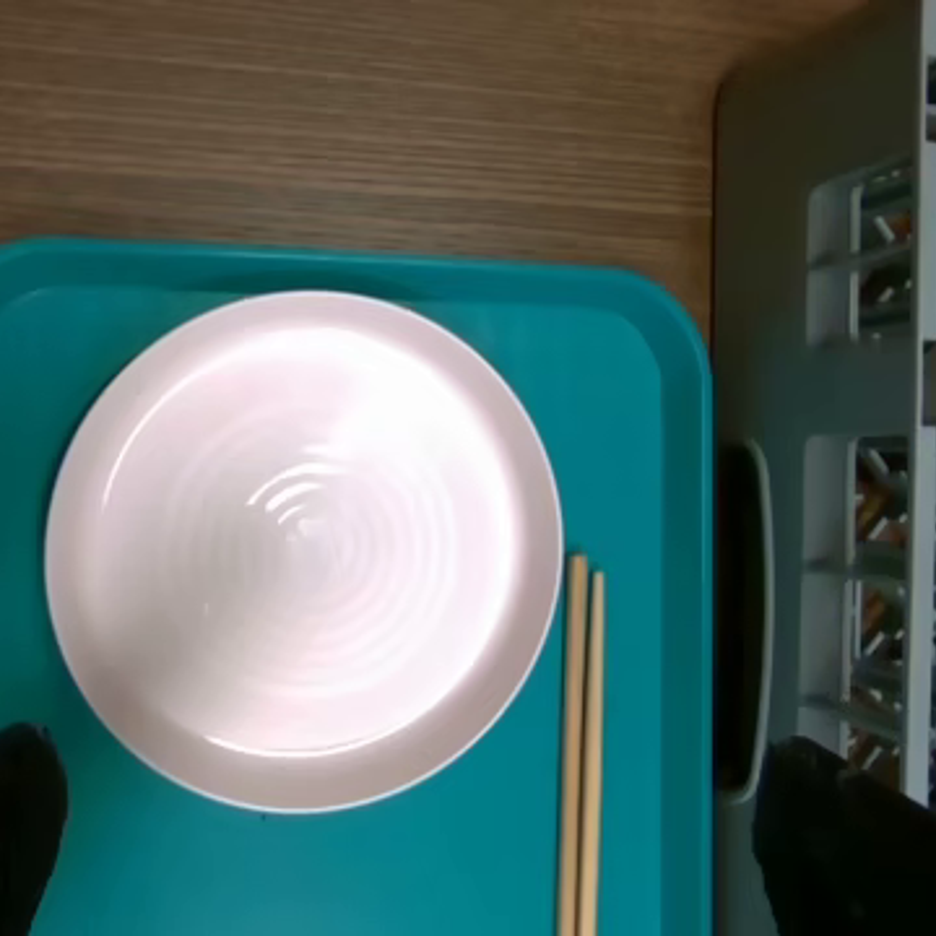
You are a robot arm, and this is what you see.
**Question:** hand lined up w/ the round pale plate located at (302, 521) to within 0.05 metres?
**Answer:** No.

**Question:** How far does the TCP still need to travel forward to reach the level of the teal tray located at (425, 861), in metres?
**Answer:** 0.161

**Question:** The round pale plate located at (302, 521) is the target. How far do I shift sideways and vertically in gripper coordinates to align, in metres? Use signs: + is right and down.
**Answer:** -0.041, +0.084

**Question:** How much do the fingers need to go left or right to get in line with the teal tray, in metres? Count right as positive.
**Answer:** +0.005

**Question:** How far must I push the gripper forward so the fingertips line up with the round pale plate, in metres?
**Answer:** 0.204

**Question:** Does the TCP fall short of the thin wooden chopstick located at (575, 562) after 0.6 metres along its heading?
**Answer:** No.

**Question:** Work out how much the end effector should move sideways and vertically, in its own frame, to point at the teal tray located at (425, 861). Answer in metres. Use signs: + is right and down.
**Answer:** +0.005, +0.215

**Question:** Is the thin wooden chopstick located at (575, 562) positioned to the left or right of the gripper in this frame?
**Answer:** right

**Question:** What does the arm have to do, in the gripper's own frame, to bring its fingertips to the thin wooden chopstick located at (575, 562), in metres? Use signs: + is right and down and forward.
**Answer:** +0.067, +0.115, +0.224

